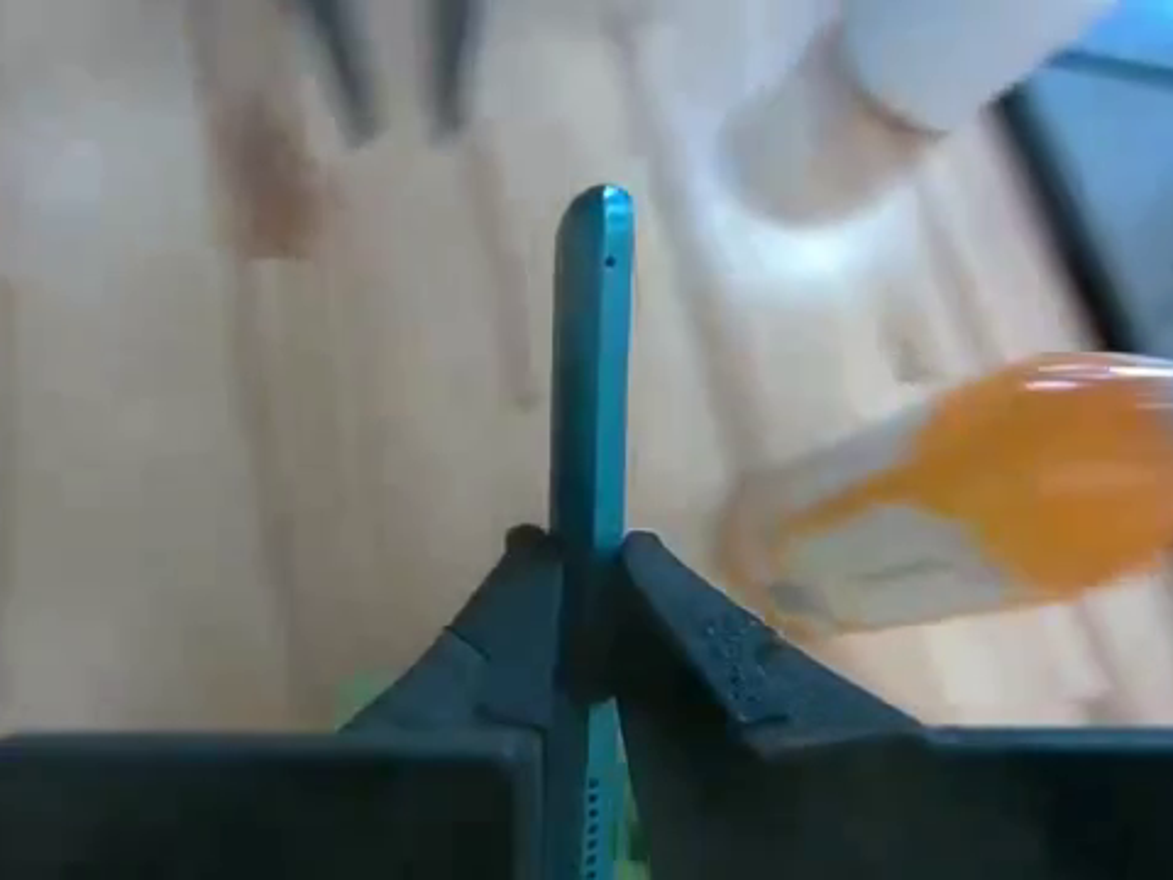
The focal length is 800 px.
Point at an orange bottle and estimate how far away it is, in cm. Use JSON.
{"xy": [1076, 463], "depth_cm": 23.7}
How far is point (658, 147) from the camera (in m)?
0.463
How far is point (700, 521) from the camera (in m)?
0.391
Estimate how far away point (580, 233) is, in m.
0.098
